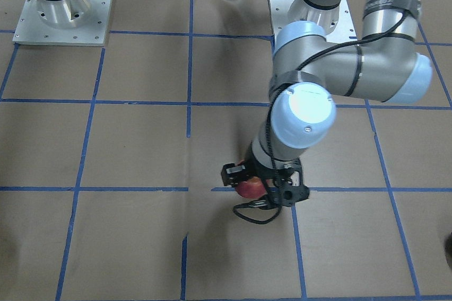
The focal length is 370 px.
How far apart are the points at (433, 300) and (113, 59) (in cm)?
95.9
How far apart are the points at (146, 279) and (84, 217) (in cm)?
19.4
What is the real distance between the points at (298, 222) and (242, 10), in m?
0.67
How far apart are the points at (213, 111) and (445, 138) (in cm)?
60.5
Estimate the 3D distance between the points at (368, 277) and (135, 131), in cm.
62.4
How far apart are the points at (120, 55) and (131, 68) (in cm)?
5.2
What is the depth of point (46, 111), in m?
0.94
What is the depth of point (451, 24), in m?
1.17
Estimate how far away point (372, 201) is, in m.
0.86
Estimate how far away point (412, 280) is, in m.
0.78
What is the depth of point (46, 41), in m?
1.04
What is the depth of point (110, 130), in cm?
92.4
